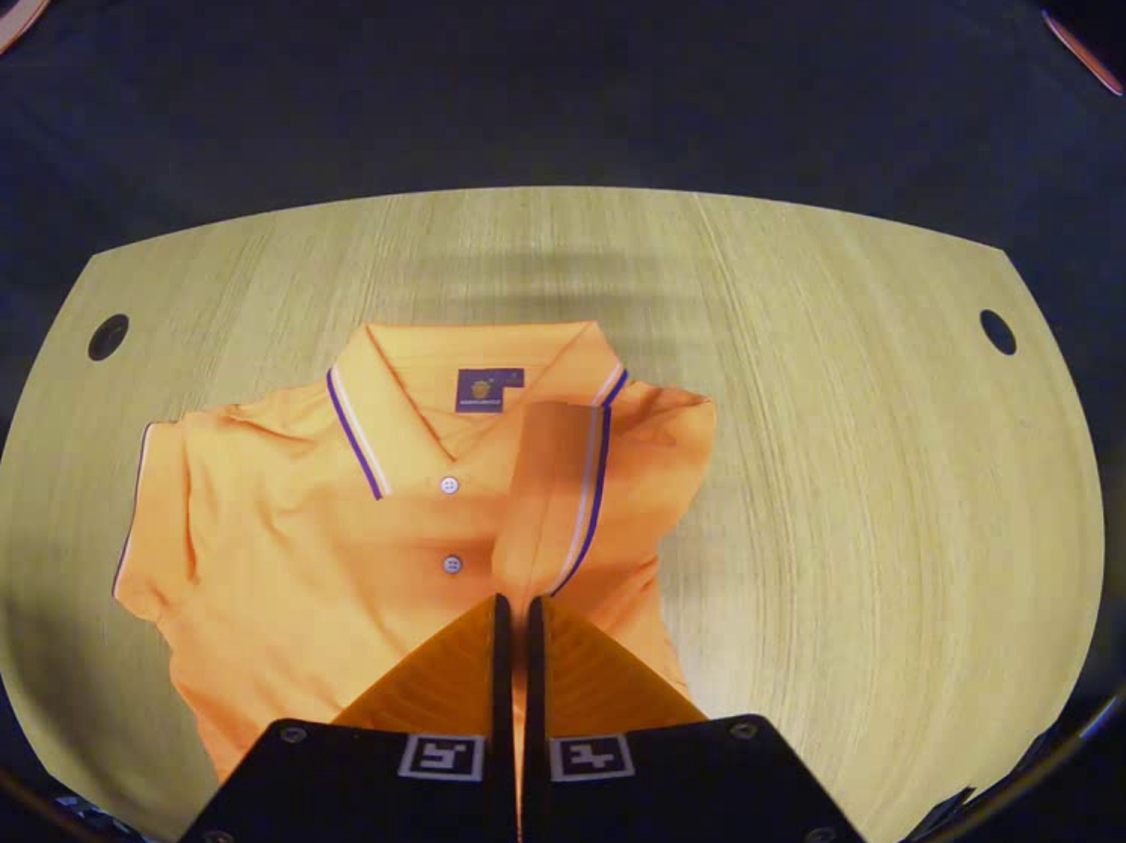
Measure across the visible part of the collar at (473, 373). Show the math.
Physical size: about 17.3 cm
Edge pixels: (339, 423), (598, 328)
Size in pixels = sqrt((598 - 339)^2 + (423 - 328)^2) = 276 px
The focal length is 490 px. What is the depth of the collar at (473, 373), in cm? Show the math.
Distance = focal length * physical size / size in pixels = 490 * 17.3 / 276 = 30.7 cm
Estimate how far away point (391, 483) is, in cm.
26.2
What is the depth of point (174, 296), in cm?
36.2
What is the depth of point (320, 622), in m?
0.226
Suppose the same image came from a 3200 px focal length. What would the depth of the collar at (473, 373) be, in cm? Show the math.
Distance = focal length * physical size / size in pixels = 3200 * 17.3 / 276 = 200.6 cm
